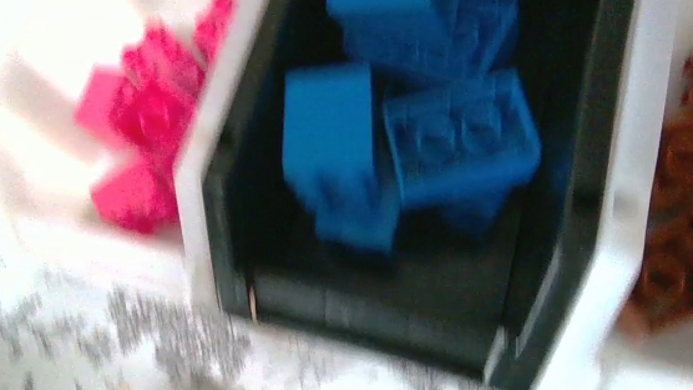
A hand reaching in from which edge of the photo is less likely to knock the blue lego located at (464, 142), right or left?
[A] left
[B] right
[A] left
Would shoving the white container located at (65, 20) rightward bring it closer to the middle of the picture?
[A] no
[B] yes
[B] yes
